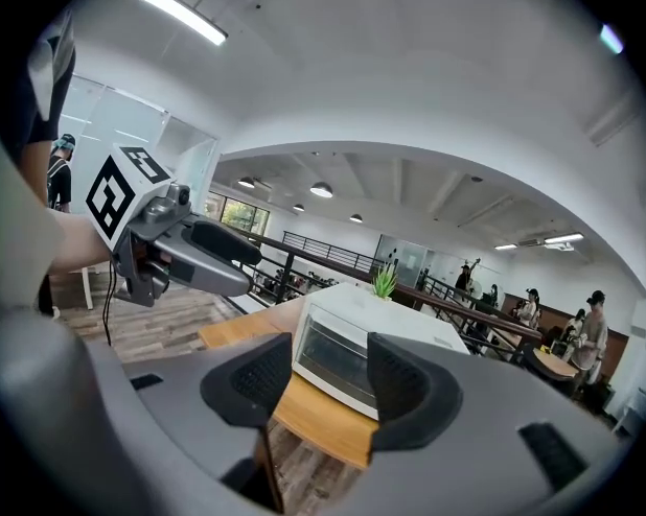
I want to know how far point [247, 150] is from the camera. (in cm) 192 cm
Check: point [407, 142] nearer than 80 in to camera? Yep
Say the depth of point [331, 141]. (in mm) 1321 mm
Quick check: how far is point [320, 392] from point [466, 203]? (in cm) 491 cm
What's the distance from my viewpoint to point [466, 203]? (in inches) 121 in
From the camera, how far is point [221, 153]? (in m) 2.15 m
